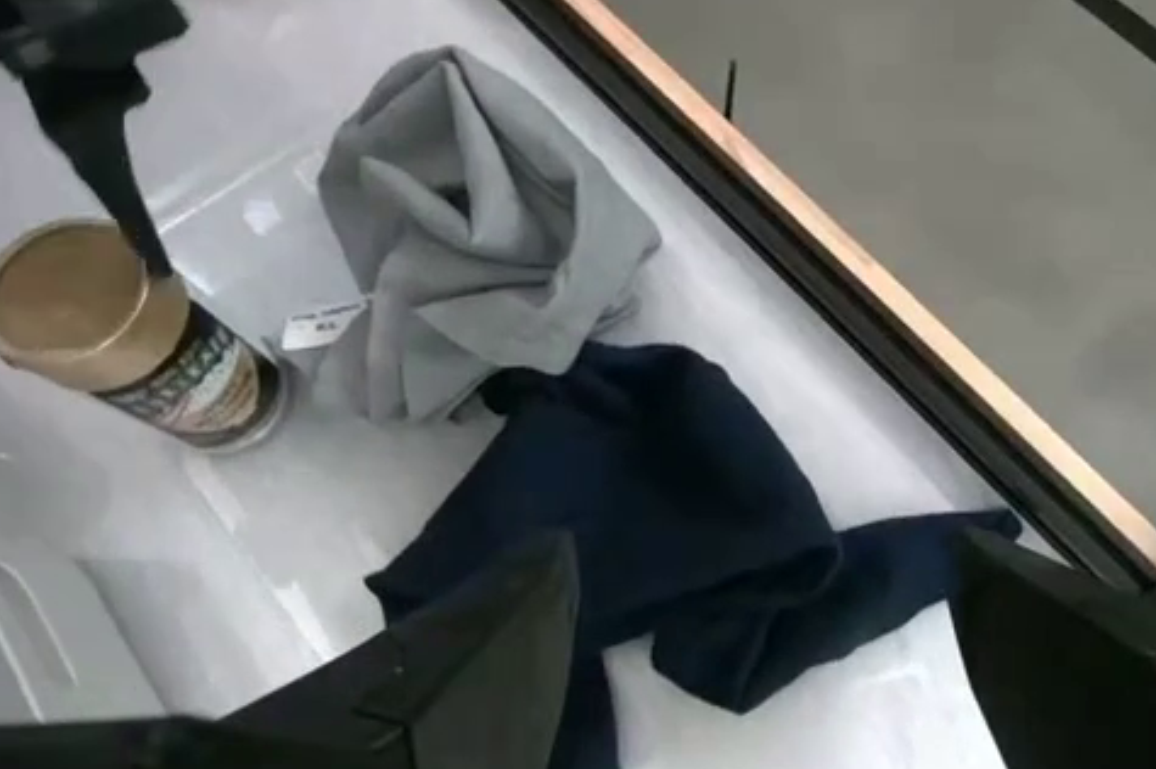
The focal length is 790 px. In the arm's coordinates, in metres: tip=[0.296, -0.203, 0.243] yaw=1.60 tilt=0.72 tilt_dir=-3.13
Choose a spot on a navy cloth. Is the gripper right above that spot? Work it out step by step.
Navy cloth: at (682, 546)
Spot straight below the gripper: (717, 666)
Error right in the image ≈ -0.014 m
Error up in the image ≈ 0.042 m
Image right, in the arm's axes = (cos(yaw), sin(yaw)) = (cos(1.60), sin(1.60)) = (-0.029, 1.000)
Image up, in the arm's axes = (-sin(yaw), cos(yaw)) = (-1.000, -0.029)
Move = error right × image right + error up × image up = -0.014 × (-0.029, 1.000) + 0.042 × (-1.000, -0.029) = (-0.042, -0.015) m
Goal = tip + move = (0.296, -0.203) + (-0.042, -0.015) = (0.254, -0.218) m
Distance to move = √((-0.042)² + (-0.015)²) = 0.045 m
Lined up (within 0.02 m)? 0.045 ≥ 0.02, so no
